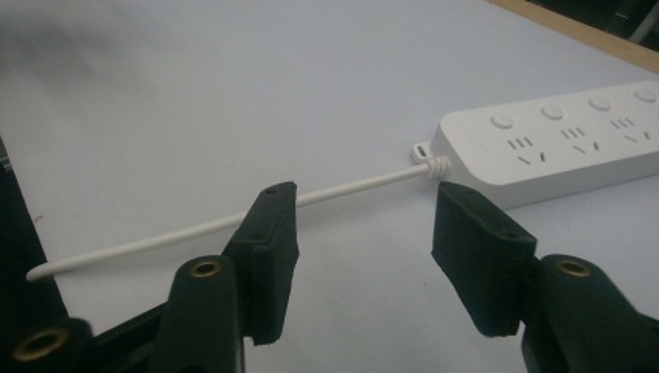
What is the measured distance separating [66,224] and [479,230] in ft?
0.763

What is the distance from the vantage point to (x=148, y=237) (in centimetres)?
20.1

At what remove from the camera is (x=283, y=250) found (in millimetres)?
82

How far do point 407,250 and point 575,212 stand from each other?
12.2cm

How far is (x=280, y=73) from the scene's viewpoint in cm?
31.1

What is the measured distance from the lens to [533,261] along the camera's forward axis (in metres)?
0.072

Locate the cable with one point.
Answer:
(193, 229)

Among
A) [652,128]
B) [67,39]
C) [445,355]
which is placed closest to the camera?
[445,355]

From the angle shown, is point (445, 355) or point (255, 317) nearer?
point (255, 317)

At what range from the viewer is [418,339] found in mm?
171

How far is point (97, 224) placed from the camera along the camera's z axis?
0.205 meters

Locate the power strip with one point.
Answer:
(560, 140)

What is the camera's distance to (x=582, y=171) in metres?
0.210

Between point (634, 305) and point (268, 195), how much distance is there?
21.8cm

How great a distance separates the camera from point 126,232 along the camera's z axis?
7.98 inches

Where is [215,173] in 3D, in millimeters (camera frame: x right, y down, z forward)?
(-79, -9, 234)

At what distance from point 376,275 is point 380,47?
246mm

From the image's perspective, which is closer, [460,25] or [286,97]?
[286,97]

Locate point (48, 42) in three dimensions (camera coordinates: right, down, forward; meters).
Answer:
(-0.273, -0.140, 0.327)
